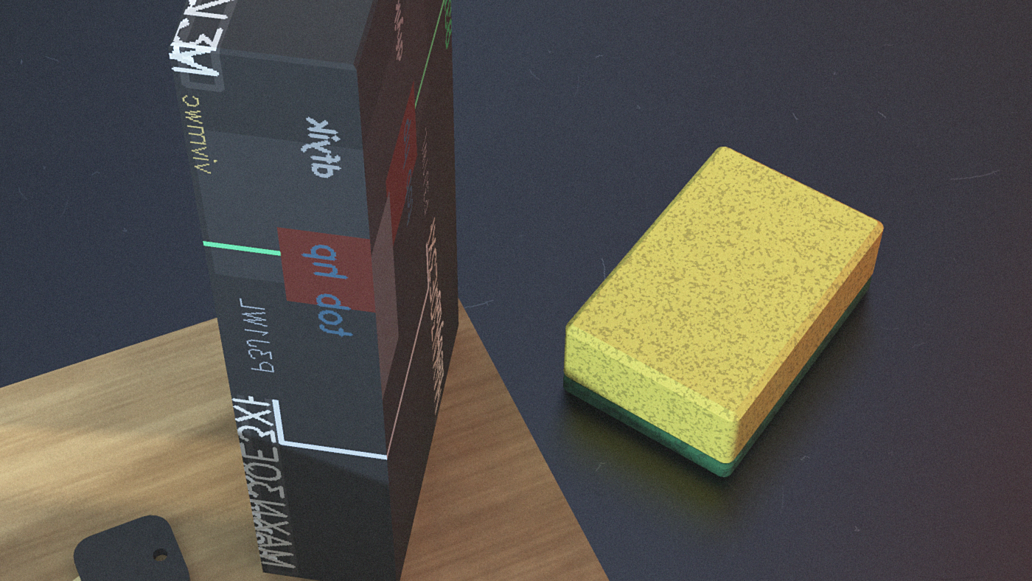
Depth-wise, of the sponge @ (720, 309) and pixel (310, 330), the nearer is pixel (310, 330).
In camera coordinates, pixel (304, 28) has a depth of 0.379 m.
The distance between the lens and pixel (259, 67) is 0.377 m.
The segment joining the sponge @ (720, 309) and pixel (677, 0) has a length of 0.163 m.
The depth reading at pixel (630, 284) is 0.557 m.
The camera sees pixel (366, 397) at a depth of 0.457 m.
